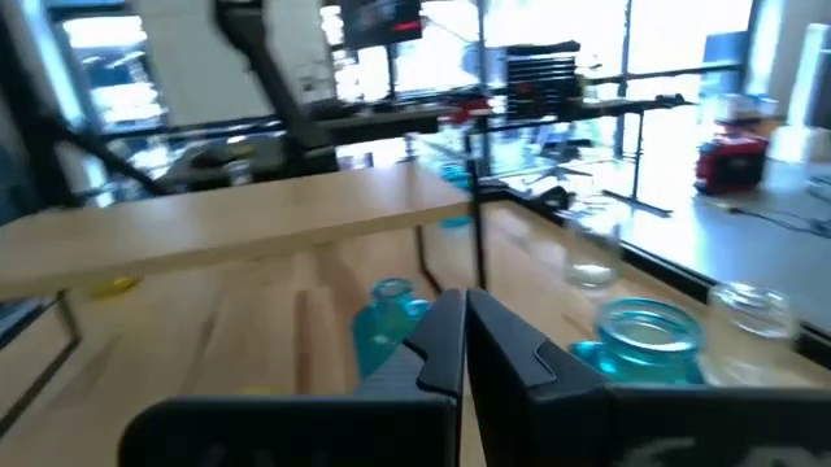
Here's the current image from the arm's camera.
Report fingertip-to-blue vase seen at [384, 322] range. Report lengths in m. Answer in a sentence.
Distance from the claw tips to the blue vase seen at [384, 322] is estimated at 0.181 m.

